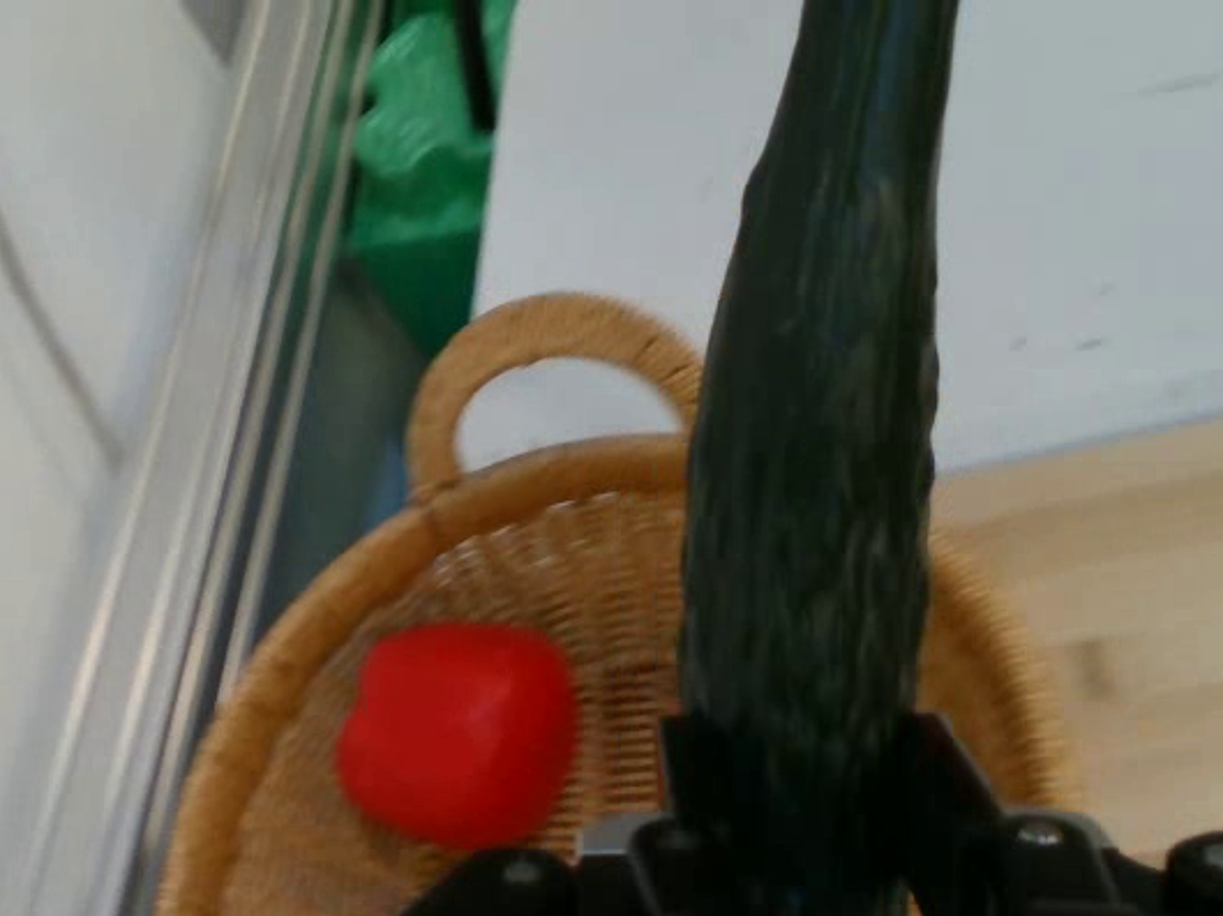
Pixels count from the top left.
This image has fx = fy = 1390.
The span of the tomato from edge to edge is 72 millimetres.
Depth comparison of the tomato and the cucumber: the farther is the tomato.
As the crow flies, the board located at (1124, 626) to the tomato located at (455, 730) is 210 millimetres.
The camera sees the board at a depth of 437 millimetres.
